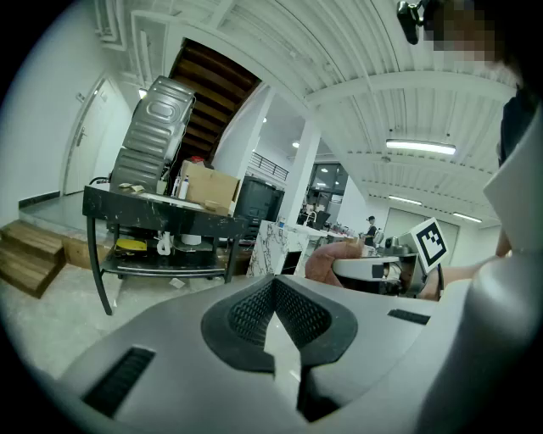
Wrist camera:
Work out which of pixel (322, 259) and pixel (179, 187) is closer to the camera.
pixel (322, 259)
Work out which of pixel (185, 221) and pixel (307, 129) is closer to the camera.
pixel (185, 221)
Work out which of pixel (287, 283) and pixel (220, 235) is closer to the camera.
pixel (287, 283)
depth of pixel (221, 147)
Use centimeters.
about 250.1 cm
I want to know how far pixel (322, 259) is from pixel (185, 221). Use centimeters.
about 73.4 cm
